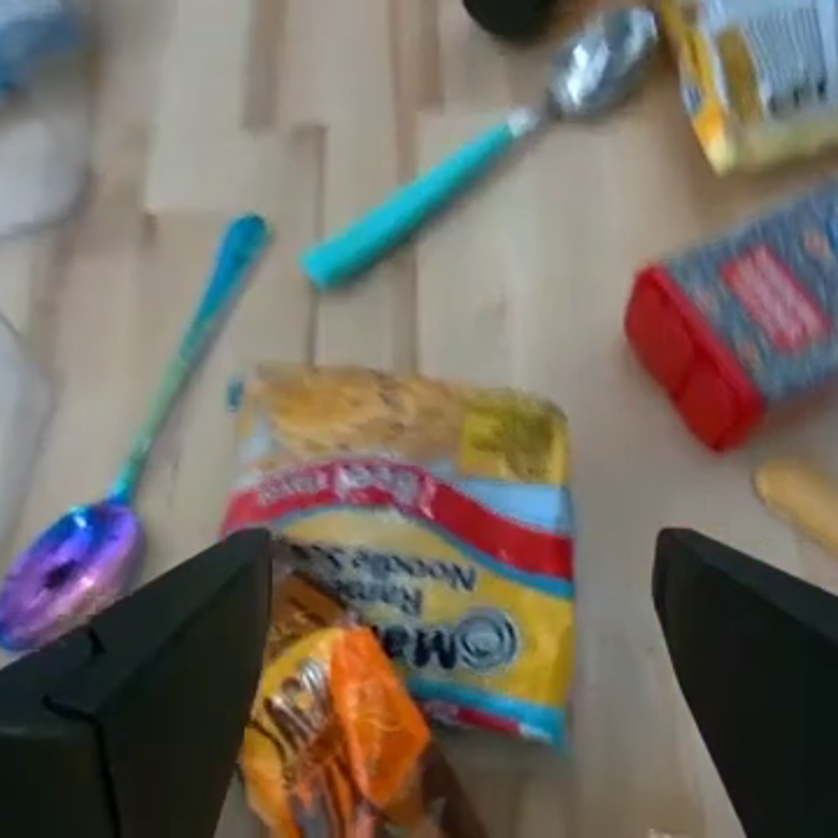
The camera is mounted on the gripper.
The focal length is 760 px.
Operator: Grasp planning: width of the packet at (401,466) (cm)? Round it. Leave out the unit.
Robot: 11
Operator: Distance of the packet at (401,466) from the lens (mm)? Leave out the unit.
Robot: 241
